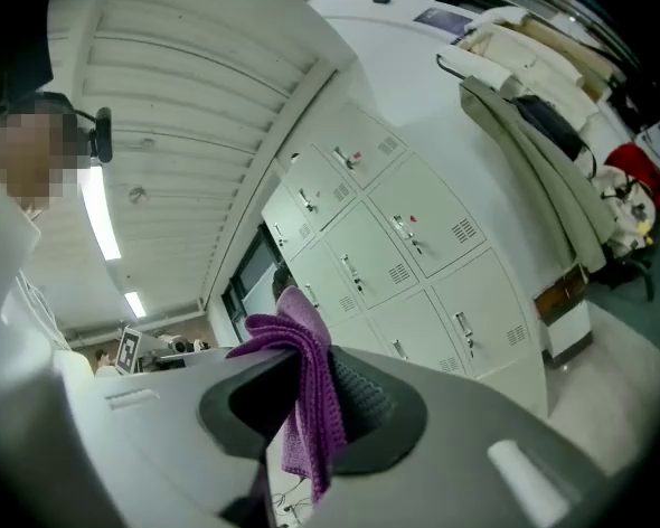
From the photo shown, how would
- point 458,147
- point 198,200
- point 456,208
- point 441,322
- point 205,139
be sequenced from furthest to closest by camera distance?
point 198,200
point 205,139
point 458,147
point 441,322
point 456,208

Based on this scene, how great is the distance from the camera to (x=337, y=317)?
0.88m

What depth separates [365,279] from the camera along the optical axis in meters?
0.77

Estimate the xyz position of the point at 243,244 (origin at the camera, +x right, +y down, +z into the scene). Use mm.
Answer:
(-1470, -337, 2651)

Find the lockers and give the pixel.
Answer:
[406,255]

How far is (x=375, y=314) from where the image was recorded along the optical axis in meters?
0.76

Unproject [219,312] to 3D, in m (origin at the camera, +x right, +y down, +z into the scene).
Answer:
(-2.713, 1.214, 3.611)

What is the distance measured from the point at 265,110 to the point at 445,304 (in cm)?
217.7

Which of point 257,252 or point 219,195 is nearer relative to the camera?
point 219,195

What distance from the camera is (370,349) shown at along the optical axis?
2.579 ft

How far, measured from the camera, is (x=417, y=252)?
0.63 meters

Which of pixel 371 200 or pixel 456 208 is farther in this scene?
pixel 371 200

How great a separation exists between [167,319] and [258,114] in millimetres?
4983

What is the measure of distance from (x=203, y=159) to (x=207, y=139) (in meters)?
0.24

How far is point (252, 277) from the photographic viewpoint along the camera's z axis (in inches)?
117.61

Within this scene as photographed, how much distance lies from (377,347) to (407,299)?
0.29 m

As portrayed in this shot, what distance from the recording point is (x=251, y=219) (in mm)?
2247

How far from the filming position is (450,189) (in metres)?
0.53
